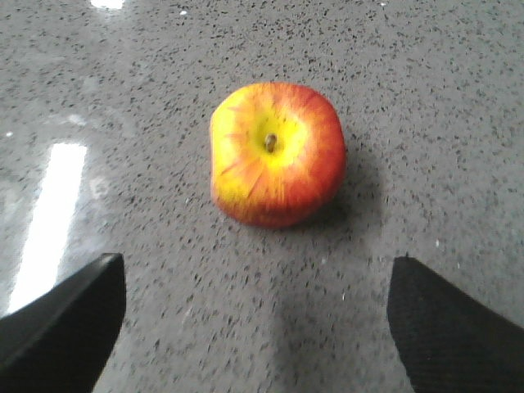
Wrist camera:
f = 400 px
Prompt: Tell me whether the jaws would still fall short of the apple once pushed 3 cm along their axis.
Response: Yes

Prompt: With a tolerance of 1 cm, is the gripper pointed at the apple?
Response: No

